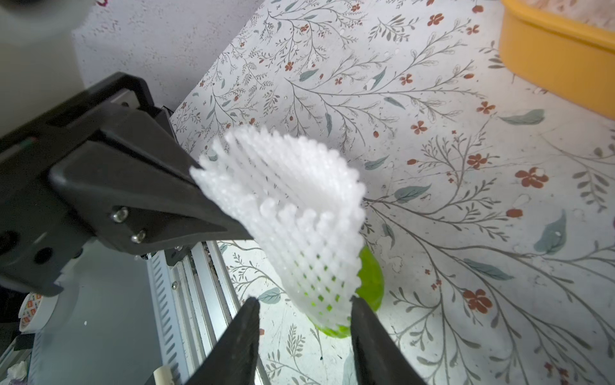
[request] At what distance from the camera does the spot at pixel (233,349) appear? Roughly is fine. Write numbers in words.
[reply] seven centimetres
[request] At what distance from the camera does the spot at pixel (393,306) appear? Roughly is fine. Write numbers in words.
[reply] eighteen centimetres
[request] At what distance from the camera does the spot at pixel (101,67) appear? Roughly is fine. Write numbers in words.
[reply] forty-six centimetres
[request] At what distance from the camera does the spot at pixel (415,272) appear? Roughly is fine. Write numbers in words.
[reply] eighteen centimetres
[request] At what distance from the camera does the spot at pixel (203,45) appear? Roughly is fine. Write numbers in words.
[reply] fifty-three centimetres
[request] At what distance from the camera does the spot at pixel (83,352) appear? Roughly is fine. Write numbers in words.
[reply] thirty-six centimetres
[request] Depth of the spot at pixel (276,20) from the viewer? Roughly is fine. Write numbers in words.
[reply] forty-three centimetres
